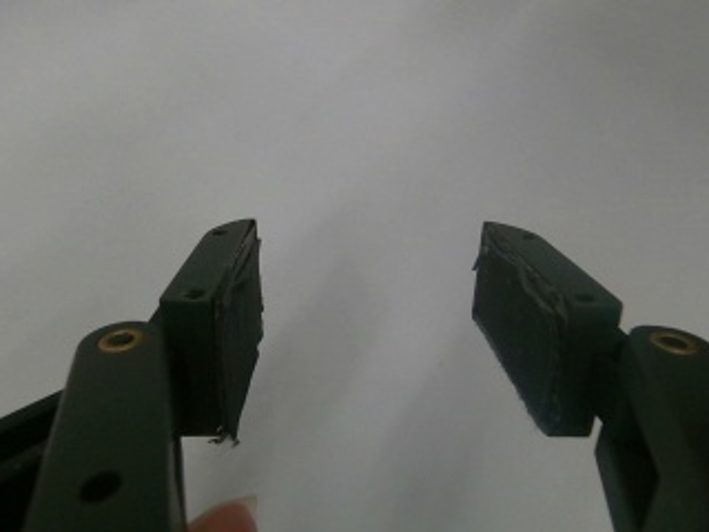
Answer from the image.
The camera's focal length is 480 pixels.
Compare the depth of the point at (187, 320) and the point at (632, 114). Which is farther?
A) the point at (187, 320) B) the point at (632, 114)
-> B
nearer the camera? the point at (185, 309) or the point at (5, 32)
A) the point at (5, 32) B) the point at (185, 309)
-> B
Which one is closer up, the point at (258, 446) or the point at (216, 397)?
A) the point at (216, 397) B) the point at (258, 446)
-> A
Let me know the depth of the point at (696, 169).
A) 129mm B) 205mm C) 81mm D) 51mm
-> B
